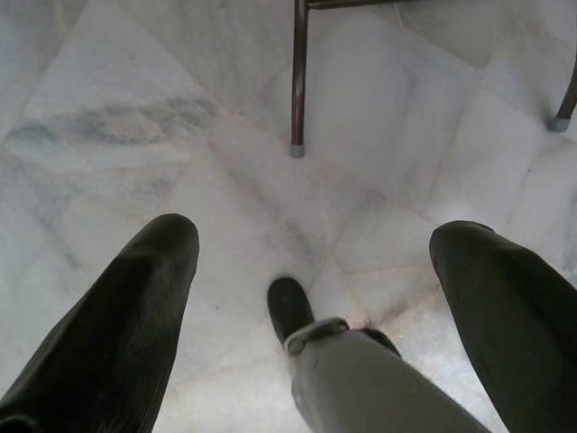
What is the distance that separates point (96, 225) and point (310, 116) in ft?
1.315

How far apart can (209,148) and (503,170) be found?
0.499m

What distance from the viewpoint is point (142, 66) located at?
0.623 m

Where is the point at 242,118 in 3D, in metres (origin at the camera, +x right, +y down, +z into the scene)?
(-0.086, -0.165, 0.618)

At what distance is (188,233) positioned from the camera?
0.098m

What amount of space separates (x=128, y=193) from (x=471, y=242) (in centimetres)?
61.4

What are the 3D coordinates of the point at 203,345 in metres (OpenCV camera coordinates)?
(-0.147, 0.209, 0.601)

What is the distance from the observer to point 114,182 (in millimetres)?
613

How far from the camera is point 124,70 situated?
62.3 cm

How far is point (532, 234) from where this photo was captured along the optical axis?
0.620m

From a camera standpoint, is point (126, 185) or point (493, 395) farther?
point (126, 185)

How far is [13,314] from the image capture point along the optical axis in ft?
1.998

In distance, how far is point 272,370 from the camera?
598 millimetres

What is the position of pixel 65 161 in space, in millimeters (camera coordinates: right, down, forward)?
(-384, -94, 616)

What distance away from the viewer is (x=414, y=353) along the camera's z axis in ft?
1.977

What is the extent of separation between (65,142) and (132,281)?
668 mm

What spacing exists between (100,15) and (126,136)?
0.711ft

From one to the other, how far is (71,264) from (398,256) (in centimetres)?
54.2

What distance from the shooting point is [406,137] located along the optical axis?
2.054 feet

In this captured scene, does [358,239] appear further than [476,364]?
Yes
